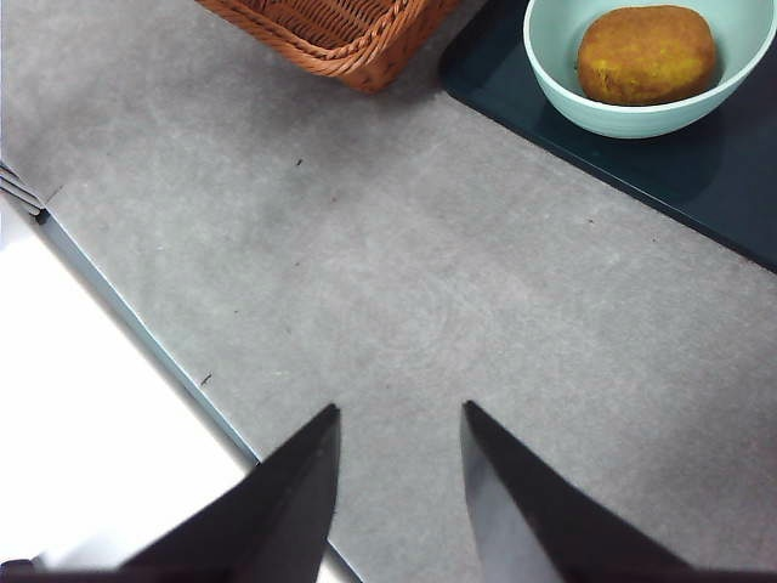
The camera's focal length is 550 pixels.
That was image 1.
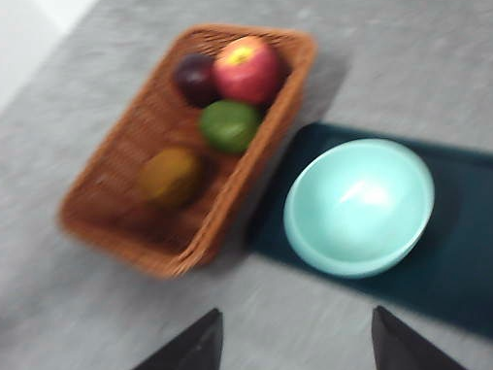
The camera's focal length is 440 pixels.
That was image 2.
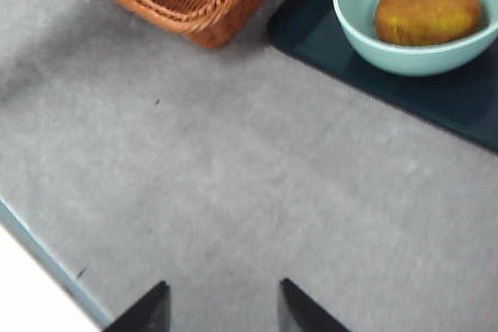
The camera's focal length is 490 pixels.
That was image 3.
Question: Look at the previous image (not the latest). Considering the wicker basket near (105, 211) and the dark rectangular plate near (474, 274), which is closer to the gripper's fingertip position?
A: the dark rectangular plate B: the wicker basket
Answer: A

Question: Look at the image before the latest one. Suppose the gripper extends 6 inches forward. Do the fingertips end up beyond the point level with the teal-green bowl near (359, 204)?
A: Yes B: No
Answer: B

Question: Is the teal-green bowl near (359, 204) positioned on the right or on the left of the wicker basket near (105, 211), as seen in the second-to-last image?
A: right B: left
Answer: A

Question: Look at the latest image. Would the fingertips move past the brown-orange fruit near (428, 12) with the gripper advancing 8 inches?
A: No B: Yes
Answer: A

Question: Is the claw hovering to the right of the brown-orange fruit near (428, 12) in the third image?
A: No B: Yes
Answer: A

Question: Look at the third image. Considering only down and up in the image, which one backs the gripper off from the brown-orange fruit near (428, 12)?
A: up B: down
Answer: B

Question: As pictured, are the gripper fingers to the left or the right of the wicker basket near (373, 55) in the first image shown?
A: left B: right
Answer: B

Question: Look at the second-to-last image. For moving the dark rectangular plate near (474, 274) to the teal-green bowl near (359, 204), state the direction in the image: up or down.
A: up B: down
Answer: A

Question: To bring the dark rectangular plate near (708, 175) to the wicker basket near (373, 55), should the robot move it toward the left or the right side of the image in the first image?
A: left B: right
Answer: A

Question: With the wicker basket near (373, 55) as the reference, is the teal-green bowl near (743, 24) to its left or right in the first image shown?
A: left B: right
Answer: B

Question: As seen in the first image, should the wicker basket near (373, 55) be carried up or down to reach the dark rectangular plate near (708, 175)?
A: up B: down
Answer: B

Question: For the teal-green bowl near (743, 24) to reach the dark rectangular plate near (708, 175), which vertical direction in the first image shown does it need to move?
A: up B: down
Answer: B

